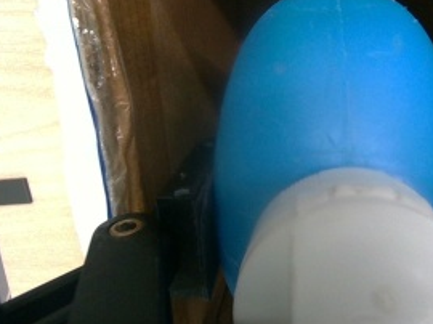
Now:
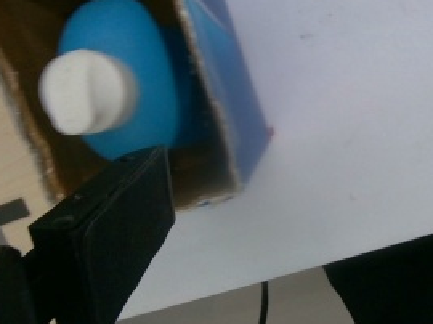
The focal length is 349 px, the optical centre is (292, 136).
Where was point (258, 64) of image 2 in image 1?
hidden
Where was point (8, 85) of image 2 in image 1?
[114, 126]
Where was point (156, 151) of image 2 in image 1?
on the gripper
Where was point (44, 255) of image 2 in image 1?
on the gripper
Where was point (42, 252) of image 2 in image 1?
on the gripper
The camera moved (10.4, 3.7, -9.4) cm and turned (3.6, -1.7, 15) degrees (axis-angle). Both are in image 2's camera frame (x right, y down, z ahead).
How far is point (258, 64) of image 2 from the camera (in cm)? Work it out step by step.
In image 1: hidden, so can't triangulate
Estimated depth: about 32.5 cm
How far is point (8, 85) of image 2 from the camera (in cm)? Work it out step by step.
In image 1: (114, 126)
Lens distortion: small
With the camera's turn undone = (114, 126) rotated by (-3.6, 1.7, -15) degrees = (132, 192)
Parallax in x = 132 - 8 = 124 px
Pixels from centre = 132 - 292 = -160 px
Depth = (focal length * move right - pixels from centre * move ahead) / parallax = (349 * 10.4 - (-160) * (-9.4)) / 124 = (3629.6 - 1504) / 124 = 2125.6 / 124 = 17.1 cm
